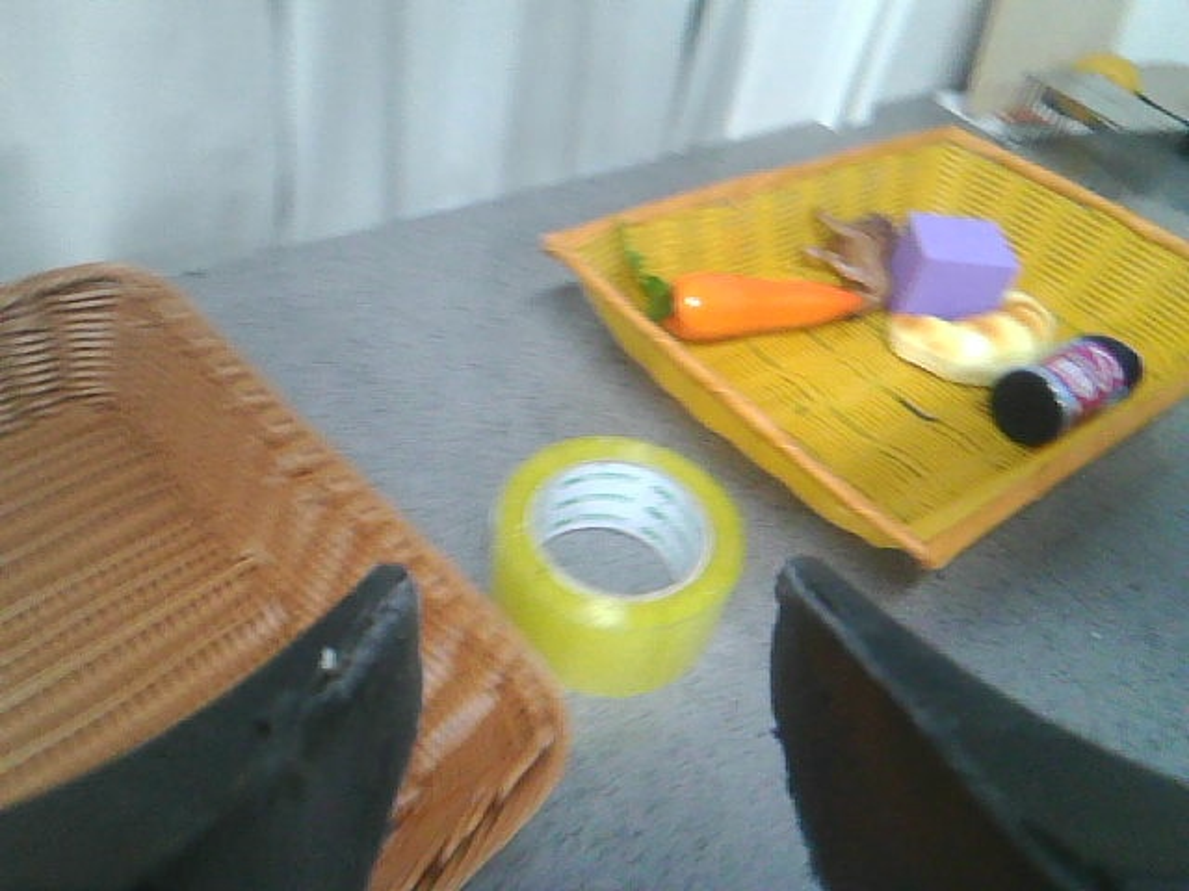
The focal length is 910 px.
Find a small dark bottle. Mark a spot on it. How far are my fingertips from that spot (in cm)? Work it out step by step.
Where the fingertips would meet: pixel (592, 668), depth ≈ 11.6 cm
Small dark bottle: pixel (1063, 387), depth ≈ 52.2 cm
Ahead = object depth − fingertip depth = 52.2 − 11.6 = 40.6 cm
Right of the fingertips ≈ 26.5 cm
Down from the fingertips ≈ -4.5 cm
Total distance = √(ahead² + right² + down²) = √(40.6² + 26.5² + (-4.5)²) = 48.7 cm
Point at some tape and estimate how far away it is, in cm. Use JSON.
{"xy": [617, 555], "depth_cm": 45.5}
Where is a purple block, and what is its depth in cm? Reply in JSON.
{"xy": [953, 262], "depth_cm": 57.8}
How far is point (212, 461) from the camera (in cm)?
41.0
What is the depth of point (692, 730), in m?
0.39
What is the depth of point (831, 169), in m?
0.65
